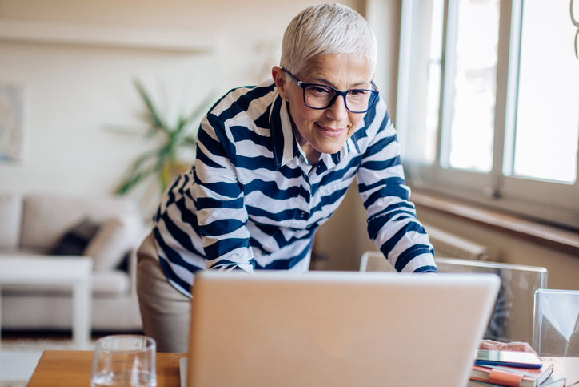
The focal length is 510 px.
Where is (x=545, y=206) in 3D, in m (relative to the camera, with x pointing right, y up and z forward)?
(1.03, -0.05, 2.06)

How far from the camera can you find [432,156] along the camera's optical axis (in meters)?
3.38

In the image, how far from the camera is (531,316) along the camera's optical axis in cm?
144

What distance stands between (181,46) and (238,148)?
3.29m

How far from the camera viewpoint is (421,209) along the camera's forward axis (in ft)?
10.0

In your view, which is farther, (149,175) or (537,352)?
(149,175)

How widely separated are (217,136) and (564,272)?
1.23m

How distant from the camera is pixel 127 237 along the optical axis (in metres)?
3.40

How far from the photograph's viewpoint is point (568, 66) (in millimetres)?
1987

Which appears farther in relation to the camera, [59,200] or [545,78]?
[59,200]

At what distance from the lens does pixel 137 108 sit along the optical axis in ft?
13.9

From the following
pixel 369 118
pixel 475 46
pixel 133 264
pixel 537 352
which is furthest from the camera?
pixel 133 264

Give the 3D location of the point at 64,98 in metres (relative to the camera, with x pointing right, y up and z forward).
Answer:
(-1.84, 0.77, 4.19)

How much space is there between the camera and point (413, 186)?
344cm

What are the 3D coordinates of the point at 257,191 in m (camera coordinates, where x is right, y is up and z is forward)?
(-0.07, 0.00, 1.18)

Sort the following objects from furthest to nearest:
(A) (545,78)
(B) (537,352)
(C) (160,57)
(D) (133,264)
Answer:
(C) (160,57) > (D) (133,264) > (A) (545,78) > (B) (537,352)

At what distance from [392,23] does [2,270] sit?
3.15 metres

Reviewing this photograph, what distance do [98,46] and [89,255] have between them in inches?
71.4

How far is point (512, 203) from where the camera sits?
7.51 feet

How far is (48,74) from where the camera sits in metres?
4.16

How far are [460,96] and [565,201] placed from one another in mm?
1184

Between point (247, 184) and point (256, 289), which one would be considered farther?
point (247, 184)

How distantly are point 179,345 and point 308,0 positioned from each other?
3492 mm
